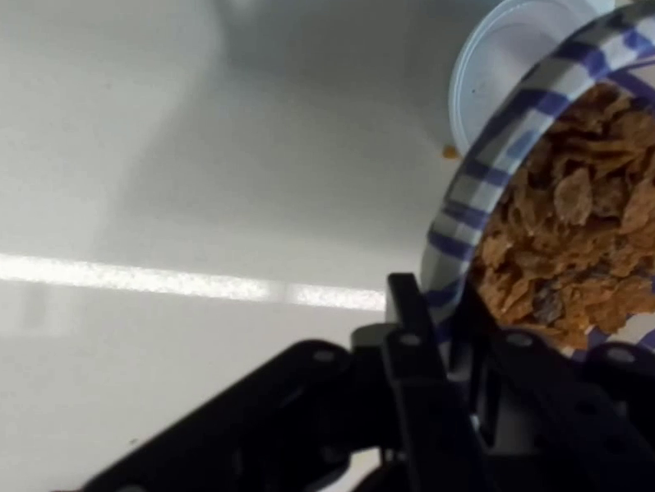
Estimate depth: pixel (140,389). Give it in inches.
10.5 in.
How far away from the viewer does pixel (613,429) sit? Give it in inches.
Maybe 3.6 in.
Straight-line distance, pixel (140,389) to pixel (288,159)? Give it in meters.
~0.121 m
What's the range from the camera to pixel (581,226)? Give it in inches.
Roughly 7.9 in from the viewpoint.
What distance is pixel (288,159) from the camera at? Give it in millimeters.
Close to 263 mm.
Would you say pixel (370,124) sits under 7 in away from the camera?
no
